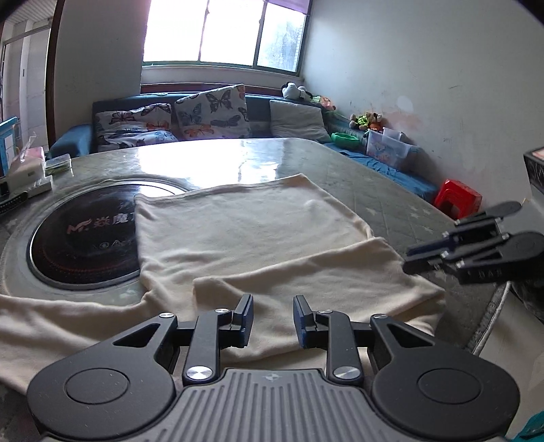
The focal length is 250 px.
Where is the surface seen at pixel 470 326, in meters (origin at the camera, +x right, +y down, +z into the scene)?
(0.221, 0.097, 0.204)

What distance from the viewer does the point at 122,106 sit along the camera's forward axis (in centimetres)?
149.3

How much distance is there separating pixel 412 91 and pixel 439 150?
604mm

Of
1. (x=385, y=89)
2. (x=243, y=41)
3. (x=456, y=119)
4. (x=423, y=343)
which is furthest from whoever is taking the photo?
(x=243, y=41)

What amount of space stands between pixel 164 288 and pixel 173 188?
0.737ft

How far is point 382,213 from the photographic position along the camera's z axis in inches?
15.83

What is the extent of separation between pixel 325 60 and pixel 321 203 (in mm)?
3024

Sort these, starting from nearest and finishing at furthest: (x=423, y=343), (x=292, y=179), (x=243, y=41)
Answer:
(x=423, y=343) < (x=292, y=179) < (x=243, y=41)

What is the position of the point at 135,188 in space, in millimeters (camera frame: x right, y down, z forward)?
(-220, -82, 355)

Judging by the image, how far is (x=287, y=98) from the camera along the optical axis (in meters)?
2.310

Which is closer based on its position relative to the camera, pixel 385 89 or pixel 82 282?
pixel 82 282

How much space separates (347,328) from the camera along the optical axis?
3.62 inches

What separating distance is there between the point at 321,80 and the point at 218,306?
322.5 cm

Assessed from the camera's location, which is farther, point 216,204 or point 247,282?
point 216,204

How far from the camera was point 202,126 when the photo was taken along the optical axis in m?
1.806

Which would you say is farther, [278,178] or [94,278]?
[278,178]

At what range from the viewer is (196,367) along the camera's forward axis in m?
0.064

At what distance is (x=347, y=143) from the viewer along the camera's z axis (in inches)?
82.85

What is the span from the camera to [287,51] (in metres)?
2.628

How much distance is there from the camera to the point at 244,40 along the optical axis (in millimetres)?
2309

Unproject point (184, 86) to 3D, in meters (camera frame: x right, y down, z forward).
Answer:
(-0.859, -1.490, 2.017)

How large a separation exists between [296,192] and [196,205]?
0.517 ft

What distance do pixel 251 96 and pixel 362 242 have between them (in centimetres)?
218.7
